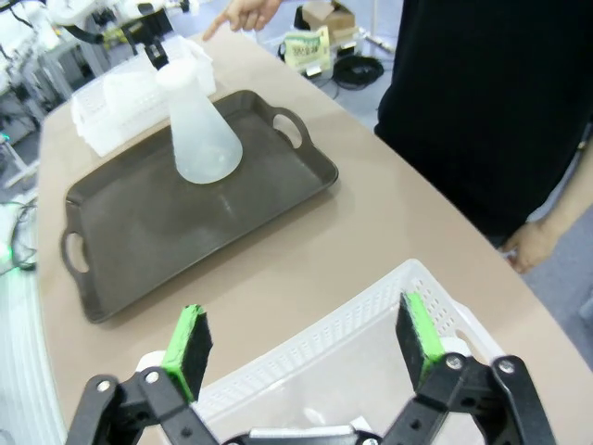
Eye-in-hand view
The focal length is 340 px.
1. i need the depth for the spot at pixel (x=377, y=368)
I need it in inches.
~12.7 inches.
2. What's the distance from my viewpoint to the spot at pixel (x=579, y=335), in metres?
~1.010 metres.
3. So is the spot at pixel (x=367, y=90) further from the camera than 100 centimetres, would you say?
Yes.
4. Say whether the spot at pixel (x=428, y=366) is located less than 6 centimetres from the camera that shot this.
No.
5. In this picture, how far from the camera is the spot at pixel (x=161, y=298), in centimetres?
~39.3 centimetres.
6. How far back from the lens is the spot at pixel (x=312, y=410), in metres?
~0.307 metres.
